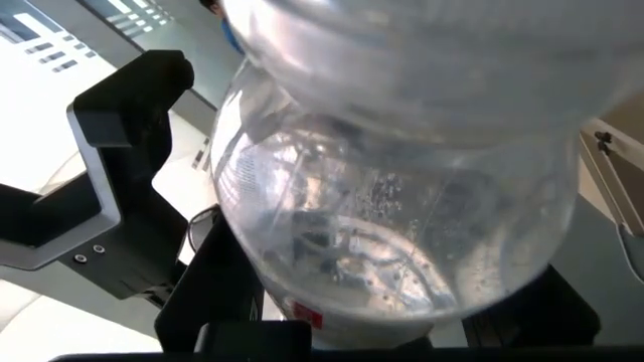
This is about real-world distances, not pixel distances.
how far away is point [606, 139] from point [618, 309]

Roughly 70.6 cm

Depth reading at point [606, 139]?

Roughly 60.8 cm

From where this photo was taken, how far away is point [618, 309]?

Roughly 97.8 cm

